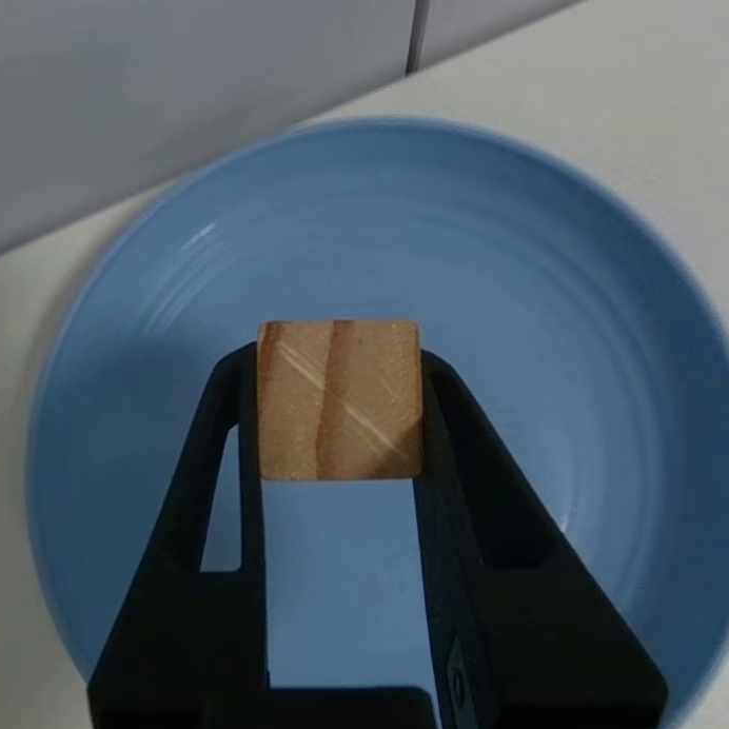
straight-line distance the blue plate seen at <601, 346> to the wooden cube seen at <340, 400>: 12.8 centimetres
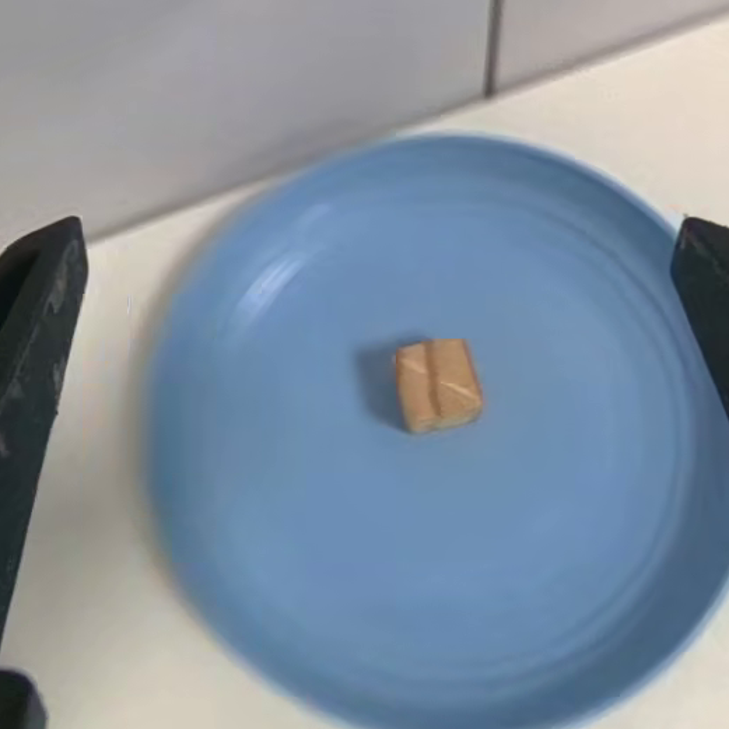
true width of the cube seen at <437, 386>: 2.9 centimetres
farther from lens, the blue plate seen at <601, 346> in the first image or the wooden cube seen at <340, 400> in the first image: the blue plate
